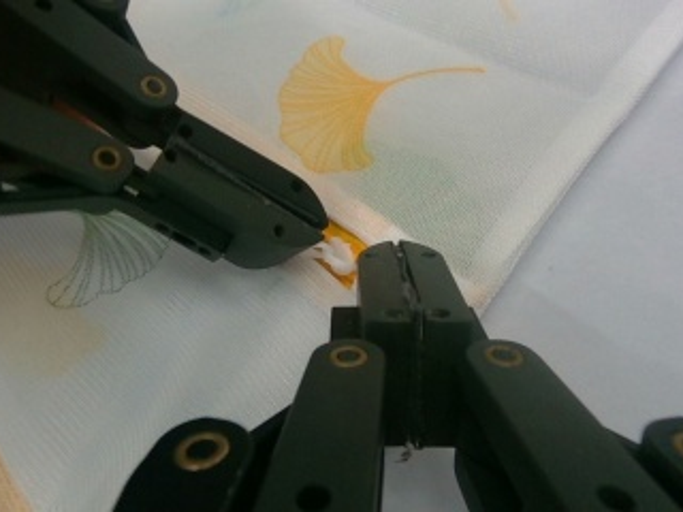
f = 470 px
Okay, the spot at pixel 69,331 versus the spot at pixel 624,374: which one's closer to the camera?
Answer: spot at pixel 624,374
From the camera, how far is the spot at pixel 199,282 (meters)?
Answer: 0.128
Compute the norm of the vector from the spot at pixel 624,374 to the spot at pixel 69,331. In meters, please.
Answer: 0.141
Looking at this photo, what's the depth of the spot at pixel 387,331 (meters)?
Answer: 0.069
Depth of the spot at pixel 152,41 from the viewer (meters)?
Answer: 0.175
What's the distance from my viewpoint to the spot at pixel 146,62 (meters)?
Answer: 0.098
Depth of the spot at pixel 551,48 from the viewer (meters)?
Answer: 0.134
